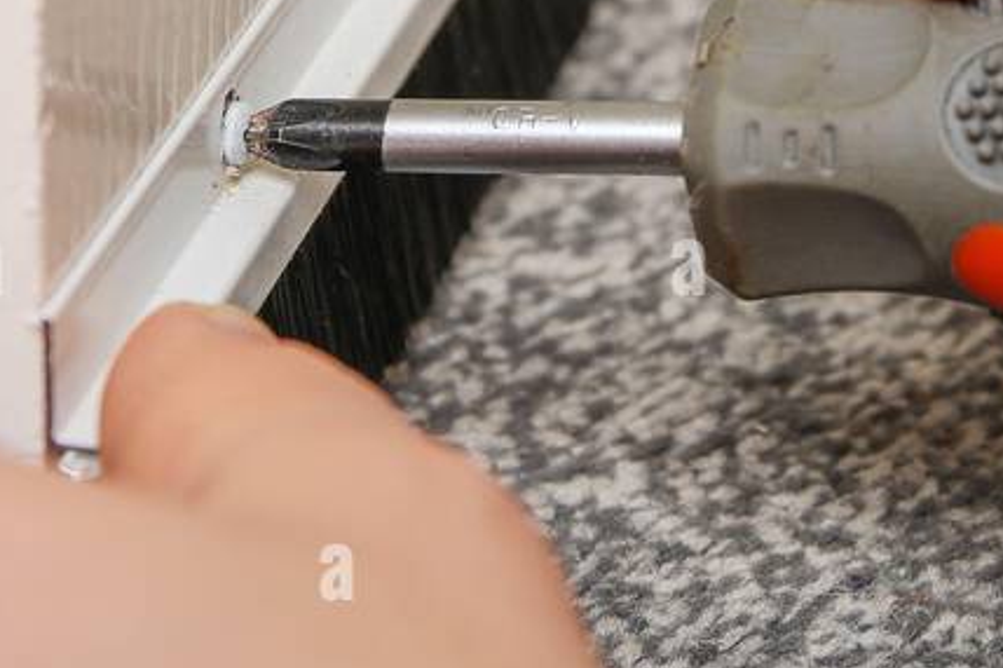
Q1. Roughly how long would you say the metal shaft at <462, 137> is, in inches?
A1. 1.4 inches.

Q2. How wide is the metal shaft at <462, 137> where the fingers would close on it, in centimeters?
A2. 0.6 centimeters.

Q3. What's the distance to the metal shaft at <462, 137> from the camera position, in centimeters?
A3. 37.1 centimeters.

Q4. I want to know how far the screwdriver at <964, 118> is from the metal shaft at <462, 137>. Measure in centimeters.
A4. 4.6 centimeters.

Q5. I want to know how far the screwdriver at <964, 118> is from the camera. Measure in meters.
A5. 0.345 meters.

